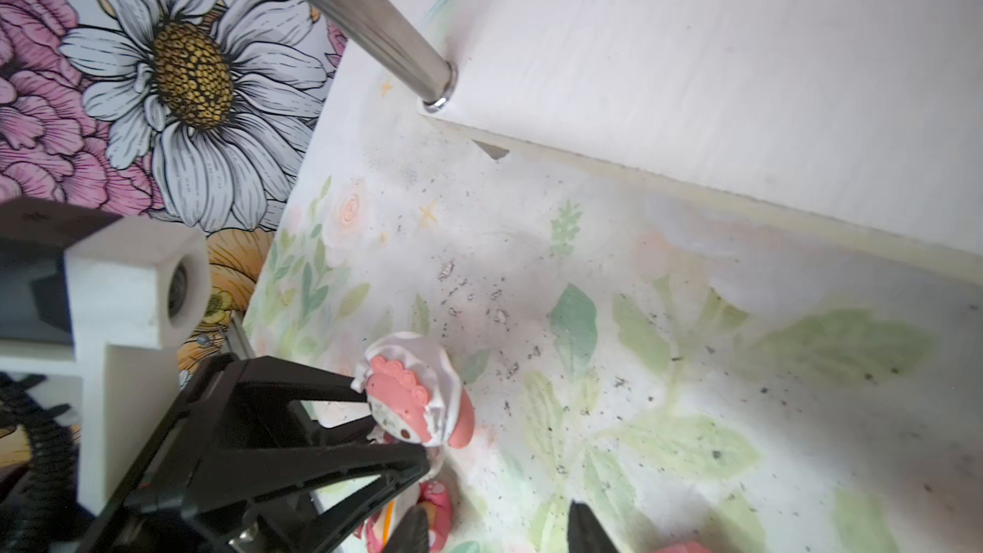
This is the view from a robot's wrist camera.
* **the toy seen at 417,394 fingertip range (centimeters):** 6
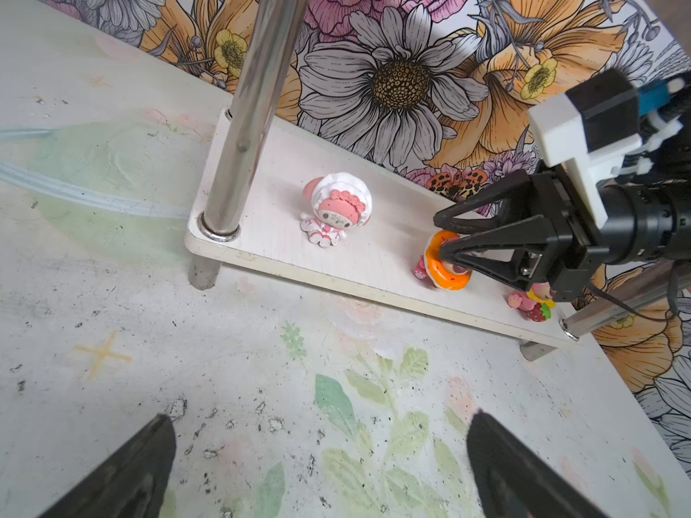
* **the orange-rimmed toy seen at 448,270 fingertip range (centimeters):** 24
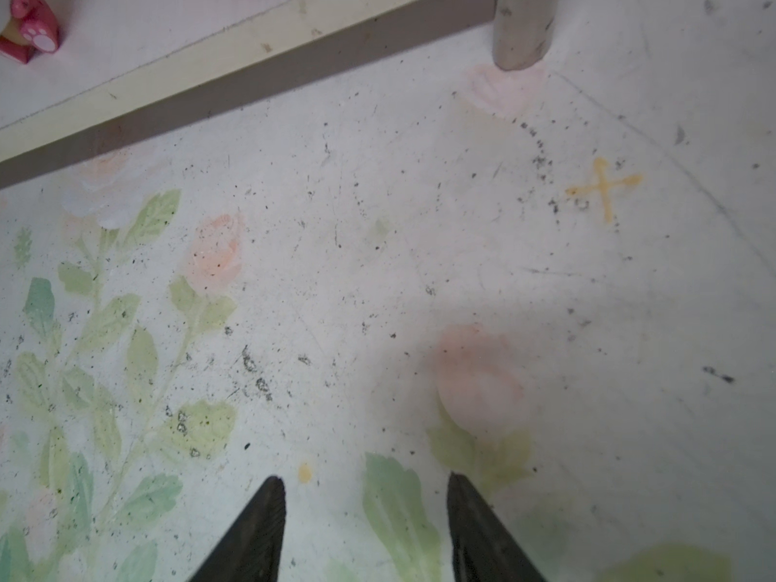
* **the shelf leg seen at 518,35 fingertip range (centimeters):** 18
